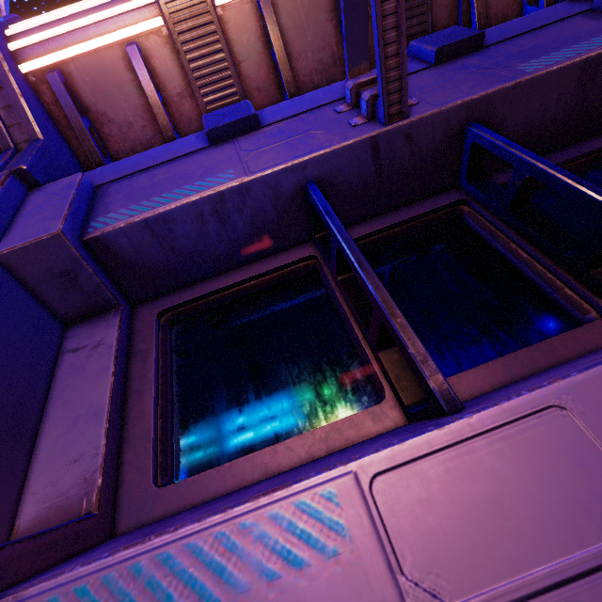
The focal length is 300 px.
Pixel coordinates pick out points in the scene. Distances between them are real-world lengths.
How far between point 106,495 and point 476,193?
2.77 metres

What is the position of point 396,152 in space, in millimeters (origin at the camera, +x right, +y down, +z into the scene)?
(642, -996, 2023)

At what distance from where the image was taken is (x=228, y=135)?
7.53 feet

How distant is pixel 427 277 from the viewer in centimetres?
203

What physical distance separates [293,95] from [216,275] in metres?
1.79

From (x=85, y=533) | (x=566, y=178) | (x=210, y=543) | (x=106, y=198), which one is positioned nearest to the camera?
(x=210, y=543)

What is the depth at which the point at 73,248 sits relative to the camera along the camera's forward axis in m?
1.79

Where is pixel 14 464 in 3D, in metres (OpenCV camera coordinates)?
(-1.35, 0.77, 1.42)

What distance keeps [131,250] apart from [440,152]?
220 cm

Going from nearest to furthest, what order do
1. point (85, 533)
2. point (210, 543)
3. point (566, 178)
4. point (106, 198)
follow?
point (210, 543), point (85, 533), point (566, 178), point (106, 198)

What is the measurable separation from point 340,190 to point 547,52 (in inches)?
69.1

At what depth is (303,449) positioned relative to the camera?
138 cm

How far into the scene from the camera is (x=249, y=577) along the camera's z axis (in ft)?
2.41

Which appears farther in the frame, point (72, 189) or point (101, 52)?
point (101, 52)

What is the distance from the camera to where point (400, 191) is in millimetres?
2176

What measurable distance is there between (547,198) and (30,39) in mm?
4190

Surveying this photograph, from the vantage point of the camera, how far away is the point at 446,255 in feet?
6.94

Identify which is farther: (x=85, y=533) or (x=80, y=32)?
(x=80, y=32)

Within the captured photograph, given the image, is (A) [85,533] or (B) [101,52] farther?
(B) [101,52]

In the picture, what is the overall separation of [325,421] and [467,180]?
193cm

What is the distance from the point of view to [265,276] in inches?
85.7

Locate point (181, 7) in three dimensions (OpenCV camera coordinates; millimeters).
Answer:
(-949, -2325, 2381)

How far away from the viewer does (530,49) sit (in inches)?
86.0
